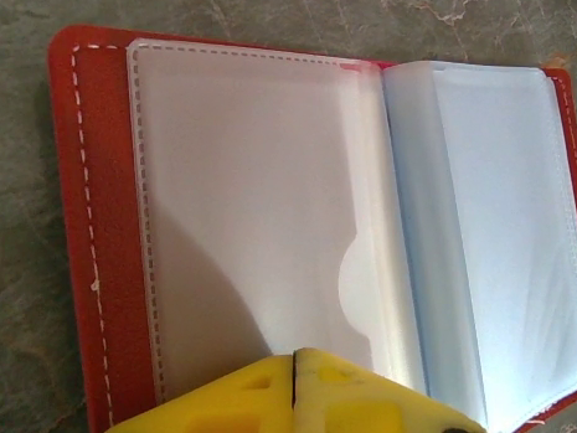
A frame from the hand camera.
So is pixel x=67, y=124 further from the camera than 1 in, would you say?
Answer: yes
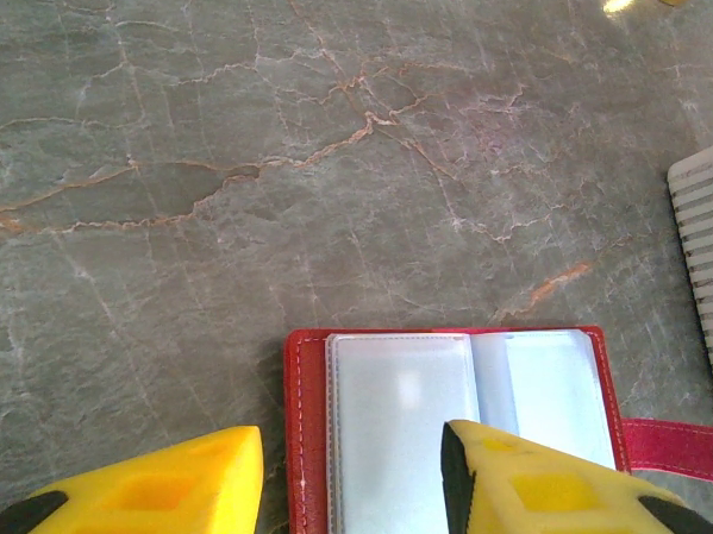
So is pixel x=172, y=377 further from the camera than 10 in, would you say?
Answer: no
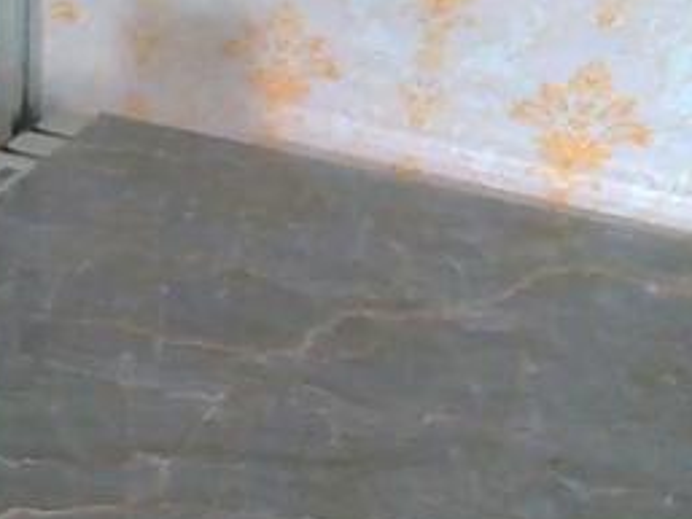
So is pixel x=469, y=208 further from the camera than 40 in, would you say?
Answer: no
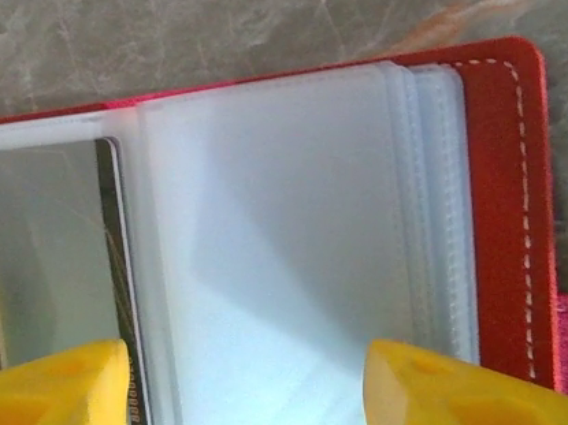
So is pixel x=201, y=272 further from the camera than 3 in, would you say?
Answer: yes
